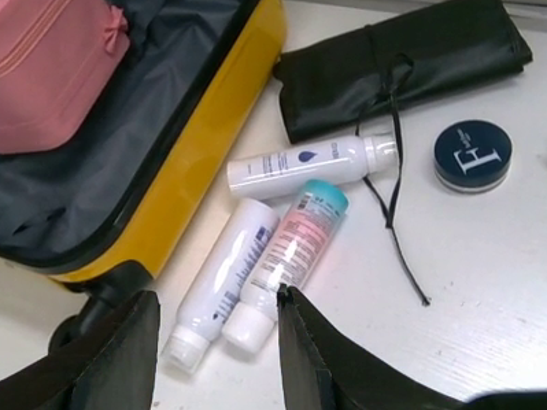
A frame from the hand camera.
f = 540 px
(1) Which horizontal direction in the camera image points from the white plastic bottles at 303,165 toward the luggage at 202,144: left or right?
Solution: left
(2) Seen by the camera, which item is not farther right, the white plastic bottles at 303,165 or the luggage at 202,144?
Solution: the luggage
